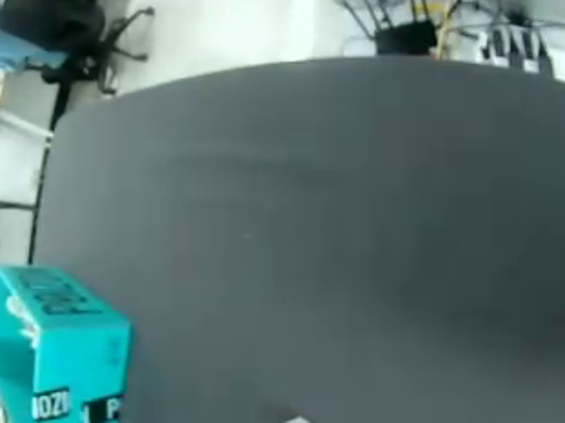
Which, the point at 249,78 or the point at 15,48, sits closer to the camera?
the point at 249,78

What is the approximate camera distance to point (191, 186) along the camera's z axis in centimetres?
50.9

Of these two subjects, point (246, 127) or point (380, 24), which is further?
point (380, 24)

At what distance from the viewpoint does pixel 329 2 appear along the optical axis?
1.33 m

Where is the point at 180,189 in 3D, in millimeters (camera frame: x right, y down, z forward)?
(-140, -32, 523)

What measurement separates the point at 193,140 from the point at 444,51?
31.81 inches

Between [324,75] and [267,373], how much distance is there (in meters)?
0.32

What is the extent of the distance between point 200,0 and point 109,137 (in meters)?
1.55

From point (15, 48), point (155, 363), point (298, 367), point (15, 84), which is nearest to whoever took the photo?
point (298, 367)

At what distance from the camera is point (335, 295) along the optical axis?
35.5 centimetres

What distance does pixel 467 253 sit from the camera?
287 mm

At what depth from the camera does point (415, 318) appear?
0.30m

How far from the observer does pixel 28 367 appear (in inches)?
29.04

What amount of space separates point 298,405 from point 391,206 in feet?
0.70

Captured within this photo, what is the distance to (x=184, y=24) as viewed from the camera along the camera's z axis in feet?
6.31

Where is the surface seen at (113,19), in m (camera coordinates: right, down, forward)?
(-1.179, -1.596, 2.572)

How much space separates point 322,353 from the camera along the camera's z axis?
0.35m
